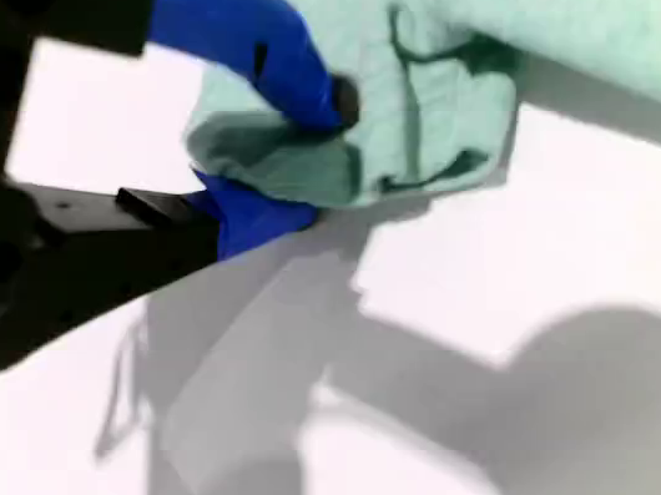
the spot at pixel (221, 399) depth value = 0.116 m
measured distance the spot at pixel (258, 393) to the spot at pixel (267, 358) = 0.008 m
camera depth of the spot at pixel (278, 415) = 0.107 m
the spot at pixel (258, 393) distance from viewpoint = 0.110 m
